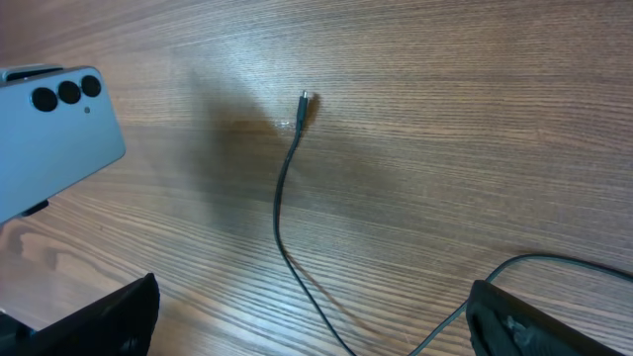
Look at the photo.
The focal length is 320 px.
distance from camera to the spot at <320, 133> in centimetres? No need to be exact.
33

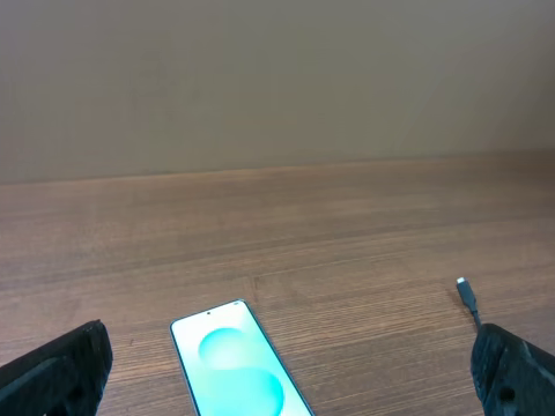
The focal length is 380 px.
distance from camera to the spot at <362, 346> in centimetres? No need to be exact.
31

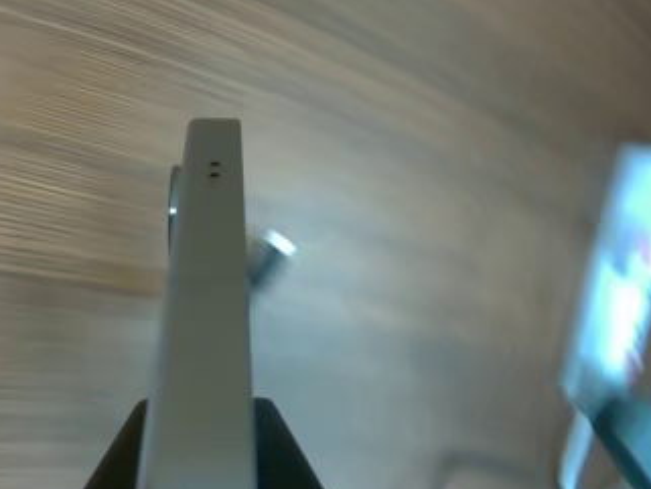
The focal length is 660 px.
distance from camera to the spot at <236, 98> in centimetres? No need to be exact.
33

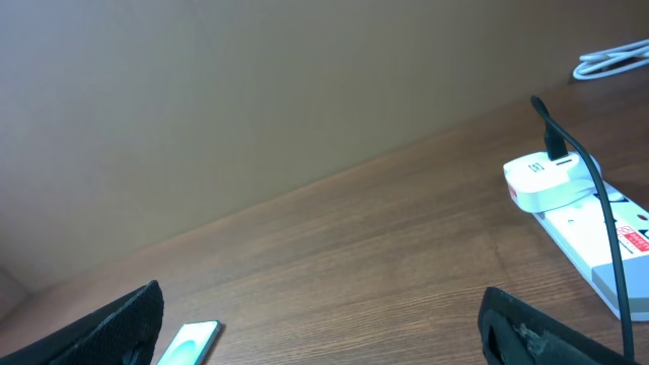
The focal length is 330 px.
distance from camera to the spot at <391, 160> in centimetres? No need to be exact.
58

